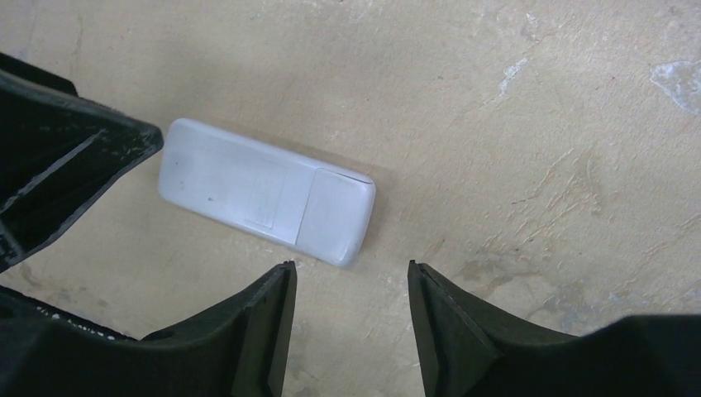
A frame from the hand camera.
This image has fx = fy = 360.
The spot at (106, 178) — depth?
0.157 metres.
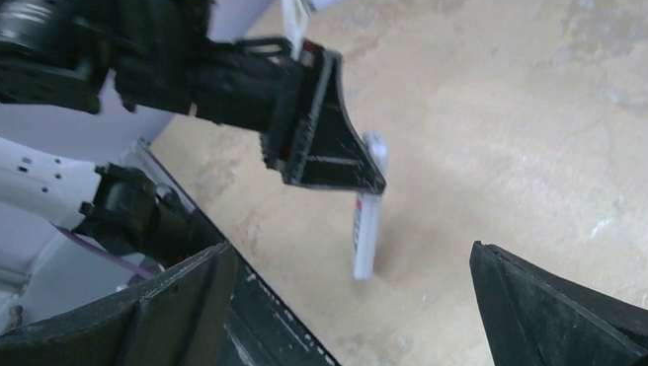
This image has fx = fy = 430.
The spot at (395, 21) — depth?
0.591 metres.
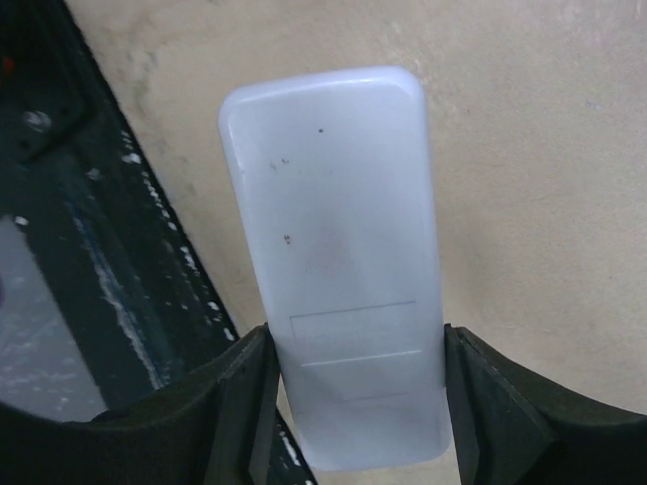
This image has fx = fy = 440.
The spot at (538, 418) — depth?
0.062 metres.
